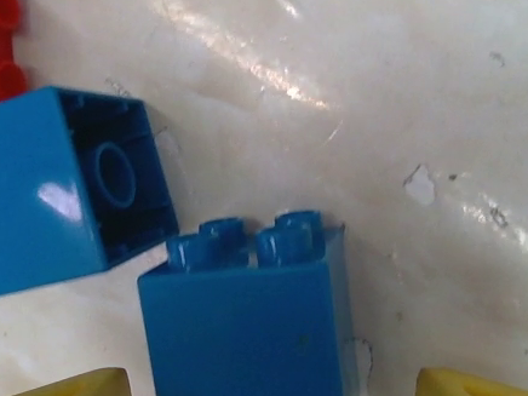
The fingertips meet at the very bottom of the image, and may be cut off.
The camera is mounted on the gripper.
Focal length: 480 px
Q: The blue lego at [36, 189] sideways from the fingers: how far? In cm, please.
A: Left: 3.9 cm
